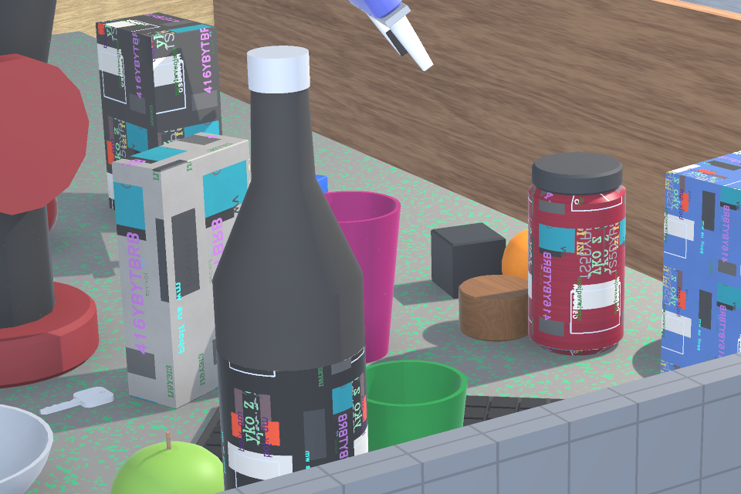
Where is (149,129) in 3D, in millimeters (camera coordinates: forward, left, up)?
(1580, 195, 104)

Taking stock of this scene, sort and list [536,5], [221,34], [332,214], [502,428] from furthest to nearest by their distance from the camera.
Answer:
1. [221,34]
2. [536,5]
3. [332,214]
4. [502,428]

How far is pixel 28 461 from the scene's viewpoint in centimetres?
109.8

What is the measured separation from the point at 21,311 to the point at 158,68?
34.8 centimetres

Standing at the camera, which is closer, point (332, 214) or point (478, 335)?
point (332, 214)

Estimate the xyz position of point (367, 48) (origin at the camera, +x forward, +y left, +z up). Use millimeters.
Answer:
(2219, 3, 246)

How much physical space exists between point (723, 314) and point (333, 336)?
215mm

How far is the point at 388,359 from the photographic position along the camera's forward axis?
1293 millimetres

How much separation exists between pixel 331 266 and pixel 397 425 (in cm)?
14.3

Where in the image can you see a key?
(82, 400)

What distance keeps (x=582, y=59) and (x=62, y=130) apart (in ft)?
2.417

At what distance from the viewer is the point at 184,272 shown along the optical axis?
1199mm

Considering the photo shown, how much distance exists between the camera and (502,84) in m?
1.971

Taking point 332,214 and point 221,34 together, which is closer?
point 332,214

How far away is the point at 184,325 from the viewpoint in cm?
120.9

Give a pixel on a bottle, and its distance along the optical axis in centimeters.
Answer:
[287, 298], 86.8 centimeters

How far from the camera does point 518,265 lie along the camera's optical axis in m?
1.368

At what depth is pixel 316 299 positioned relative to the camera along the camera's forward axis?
0.870 metres

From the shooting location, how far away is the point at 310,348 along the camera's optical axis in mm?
877
